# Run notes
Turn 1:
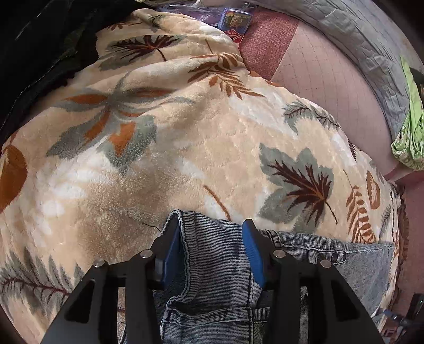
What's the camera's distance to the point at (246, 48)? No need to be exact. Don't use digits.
twenty-seven centimetres
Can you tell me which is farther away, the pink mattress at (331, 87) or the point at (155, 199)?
the pink mattress at (331, 87)
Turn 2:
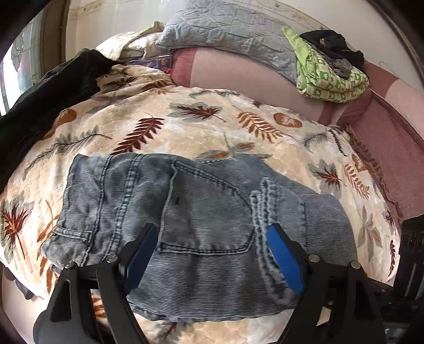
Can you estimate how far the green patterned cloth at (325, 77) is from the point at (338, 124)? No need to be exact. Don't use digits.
thirty-four centimetres
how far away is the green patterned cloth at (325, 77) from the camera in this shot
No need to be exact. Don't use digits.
forty-one centimetres
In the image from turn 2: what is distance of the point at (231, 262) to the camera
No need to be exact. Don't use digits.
sixteen centimetres
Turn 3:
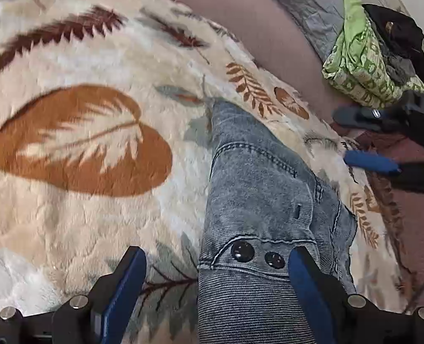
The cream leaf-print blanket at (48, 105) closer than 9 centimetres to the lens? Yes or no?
no
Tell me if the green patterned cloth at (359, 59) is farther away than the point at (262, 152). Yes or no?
yes
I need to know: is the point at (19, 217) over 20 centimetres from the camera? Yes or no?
no
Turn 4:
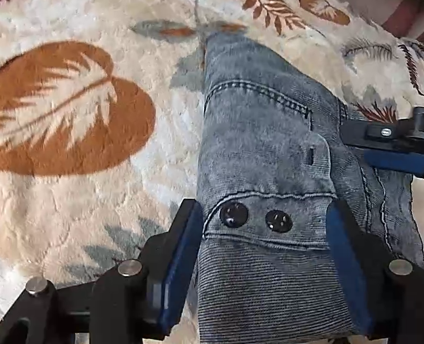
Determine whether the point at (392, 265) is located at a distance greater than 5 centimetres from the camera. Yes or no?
yes
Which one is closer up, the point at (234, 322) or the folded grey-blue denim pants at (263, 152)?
the point at (234, 322)
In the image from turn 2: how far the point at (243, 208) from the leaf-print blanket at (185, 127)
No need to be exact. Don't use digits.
twenty-two centimetres
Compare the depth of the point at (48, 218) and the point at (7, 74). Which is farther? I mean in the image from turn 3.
the point at (7, 74)
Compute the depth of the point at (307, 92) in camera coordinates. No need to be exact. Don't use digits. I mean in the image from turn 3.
seventy-three centimetres
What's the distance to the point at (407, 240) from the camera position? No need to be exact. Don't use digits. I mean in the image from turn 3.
sixty-two centimetres
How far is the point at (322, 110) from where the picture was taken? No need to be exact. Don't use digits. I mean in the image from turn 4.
twenty-three centimetres
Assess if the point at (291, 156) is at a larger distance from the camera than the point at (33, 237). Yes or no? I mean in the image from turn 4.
yes
